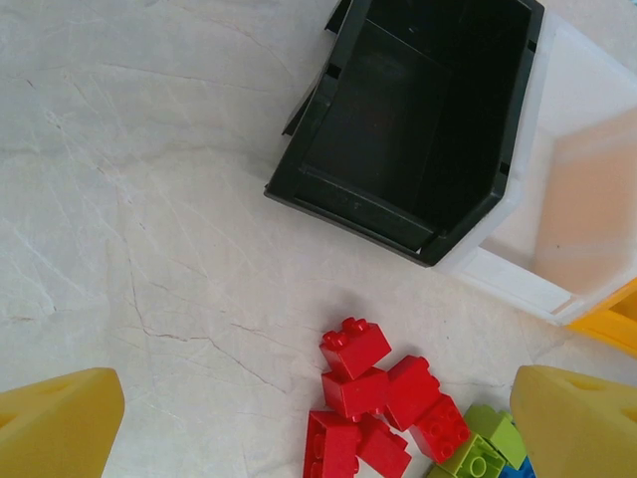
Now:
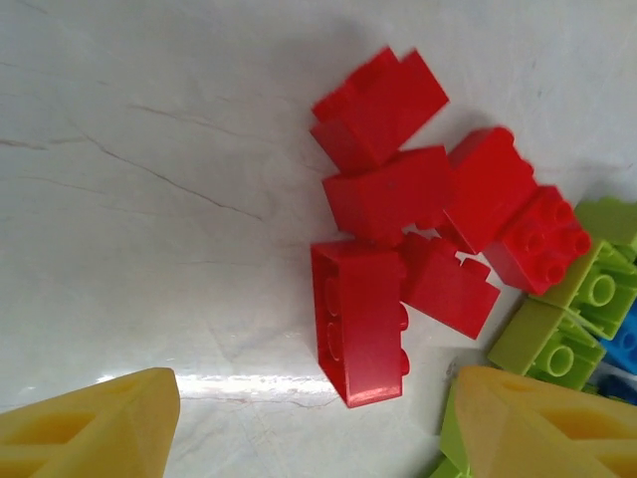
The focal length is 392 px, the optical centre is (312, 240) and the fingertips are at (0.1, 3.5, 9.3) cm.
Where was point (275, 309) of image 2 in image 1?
[282, 448]
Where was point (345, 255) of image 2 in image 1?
[330, 424]
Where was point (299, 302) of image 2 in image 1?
[297, 446]
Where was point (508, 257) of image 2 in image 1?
[420, 435]
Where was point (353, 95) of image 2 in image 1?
[344, 341]
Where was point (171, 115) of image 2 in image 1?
[251, 330]
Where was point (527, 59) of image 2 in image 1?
[441, 318]
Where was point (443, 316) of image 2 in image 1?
[378, 468]
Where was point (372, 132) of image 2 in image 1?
[351, 363]
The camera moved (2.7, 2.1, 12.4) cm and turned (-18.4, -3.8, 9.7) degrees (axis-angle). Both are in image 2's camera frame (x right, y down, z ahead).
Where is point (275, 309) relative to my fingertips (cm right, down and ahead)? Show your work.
In image 1: (282, 448)
Lens distortion: small
Corrected for the turn = (282, 448) rotated by (18.4, 3.8, -9.7) degrees = (332, 306)
Parallax in x = 332 − 275 = 57 px
Pixels from centre = 332 − 312 = 20 px
Depth = (focal length × move right − pixels from centre × move ahead) / parallax = (392 × 2.7 − 20 × 12.4) / 57 = (1058.4 − 248) / 57 = 810.4 / 57 = 14.2 cm
Right of the camera = (x − centre x) × depth / focal length = (275 − 312) × 14.2 / 392 = -1.3 cm
Down from the camera = (y − centre y) × depth / focal length = (309 − 240) × 14.2 / 392 = 2.5 cm
From the fingertips = (right, down, depth) − fingertips = (-1.3, 2.5, 14.2) − (0.1, 3.5, 9.3) = (-1.4, -1.0, 4.9) cm
Between the fingers? no
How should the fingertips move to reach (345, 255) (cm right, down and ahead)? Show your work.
In image 1: (330, 424)
Lens distortion: small
Corrected for the turn = (330, 424) rotated by (18.4, 3.8, -9.7) degrees = (372, 280)
Parallax in x = 372 − 345 = 27 px
Pixels from centre = 372 − 312 = 60 px
Depth = (focal length × move right − pixels from centre × move ahead) / parallax = (392 × 2.7 − 60 × 12.4) / 27 = (1058.4 − 744) / 27 = 314.4 / 27 = 11.6 cm
Right of the camera = (x − centre x) × depth / focal length = (345 − 312) × 11.6 / 392 = 1.0 cm
Down from the camera = (y − centre y) × depth / focal length = (255 − 240) × 11.6 / 392 = 0.4 cm
From the fingertips = (right, down, depth) − fingertips = (1.0, 0.4, 11.6) − (0.1, 3.5, 9.3) = (0.9, -3.1, 2.3) cm
Between the fingers? no
